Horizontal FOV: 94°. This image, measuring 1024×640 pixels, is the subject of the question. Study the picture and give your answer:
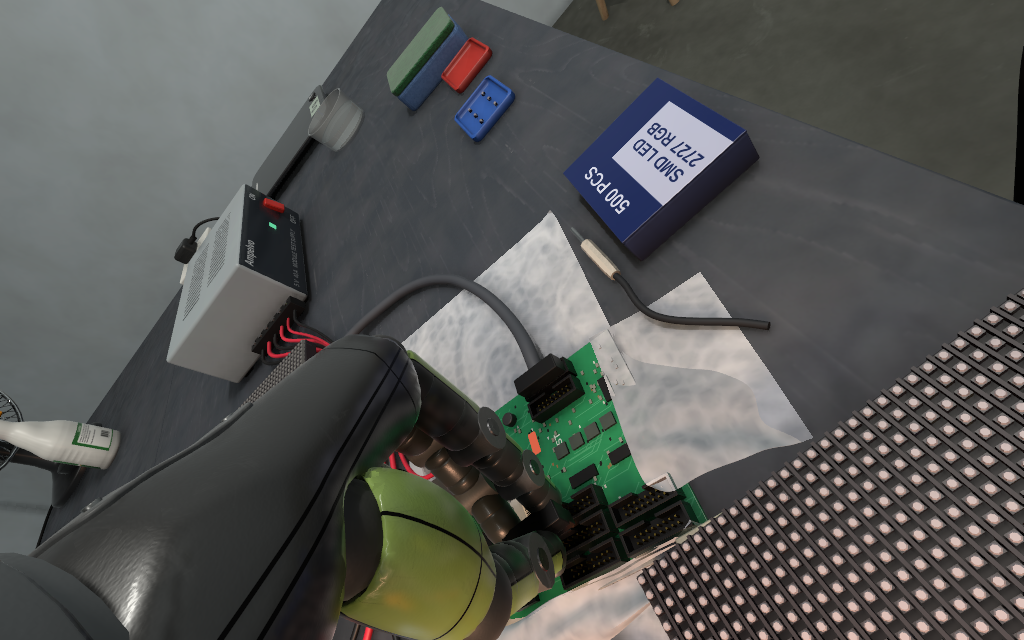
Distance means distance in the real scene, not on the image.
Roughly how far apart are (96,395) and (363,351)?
2.855 metres

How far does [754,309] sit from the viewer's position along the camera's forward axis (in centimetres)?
19.5

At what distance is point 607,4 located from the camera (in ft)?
5.853

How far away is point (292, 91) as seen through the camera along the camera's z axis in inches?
70.91

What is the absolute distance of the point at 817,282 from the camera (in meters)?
0.183

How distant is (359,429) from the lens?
0.102 metres

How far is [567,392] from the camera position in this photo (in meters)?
0.226

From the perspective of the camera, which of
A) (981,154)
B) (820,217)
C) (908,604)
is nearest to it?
(908,604)

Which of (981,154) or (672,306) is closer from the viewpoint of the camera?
(672,306)

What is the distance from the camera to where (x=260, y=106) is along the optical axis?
1.792 meters

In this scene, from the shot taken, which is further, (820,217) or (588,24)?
(588,24)

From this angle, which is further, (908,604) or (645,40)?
(645,40)

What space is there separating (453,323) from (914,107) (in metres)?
1.080

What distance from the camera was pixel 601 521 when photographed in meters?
0.196

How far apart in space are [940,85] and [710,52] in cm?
58.4

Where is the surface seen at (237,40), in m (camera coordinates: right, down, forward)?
(-0.941, -0.958, 1.653)

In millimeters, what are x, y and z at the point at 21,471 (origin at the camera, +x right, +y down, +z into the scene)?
(-2370, 732, 2330)

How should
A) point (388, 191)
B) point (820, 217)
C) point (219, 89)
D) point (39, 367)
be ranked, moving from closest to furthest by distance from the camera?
point (820, 217) → point (388, 191) → point (219, 89) → point (39, 367)

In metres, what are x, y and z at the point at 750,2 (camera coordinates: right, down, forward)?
(0.648, -0.862, 1.310)

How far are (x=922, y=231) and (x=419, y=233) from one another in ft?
1.092

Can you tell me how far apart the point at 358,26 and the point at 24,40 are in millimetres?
992

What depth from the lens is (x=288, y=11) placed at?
1656 millimetres

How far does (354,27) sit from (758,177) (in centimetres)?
195.5
